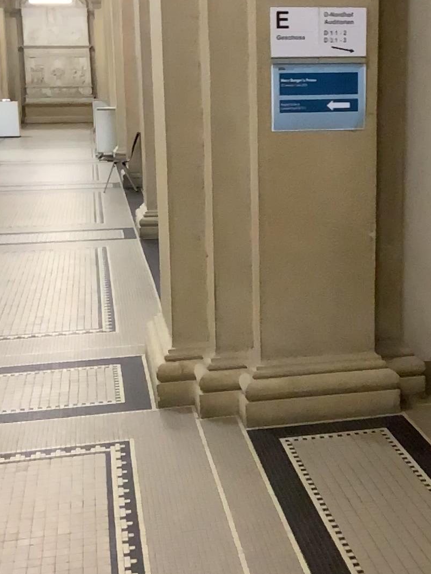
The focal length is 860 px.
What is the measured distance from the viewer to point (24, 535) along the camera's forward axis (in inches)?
119

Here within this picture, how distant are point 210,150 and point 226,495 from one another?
1.54 metres

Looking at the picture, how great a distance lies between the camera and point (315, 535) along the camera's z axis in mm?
2926

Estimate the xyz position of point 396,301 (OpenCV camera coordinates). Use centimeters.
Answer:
(90, 7, 423)

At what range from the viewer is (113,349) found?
4885 millimetres

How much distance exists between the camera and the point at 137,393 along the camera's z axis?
4.24m

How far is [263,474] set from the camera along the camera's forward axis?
3379 mm

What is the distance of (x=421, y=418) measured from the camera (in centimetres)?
387

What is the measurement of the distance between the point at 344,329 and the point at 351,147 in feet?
2.73

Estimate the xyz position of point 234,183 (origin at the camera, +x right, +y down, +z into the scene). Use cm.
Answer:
(9, -47, 388)

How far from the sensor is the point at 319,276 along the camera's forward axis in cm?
384

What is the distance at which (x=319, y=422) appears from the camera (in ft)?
12.6

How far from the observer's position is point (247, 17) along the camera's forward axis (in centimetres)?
367

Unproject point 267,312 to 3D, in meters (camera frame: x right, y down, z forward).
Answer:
(0.23, 0.12, 3.89)
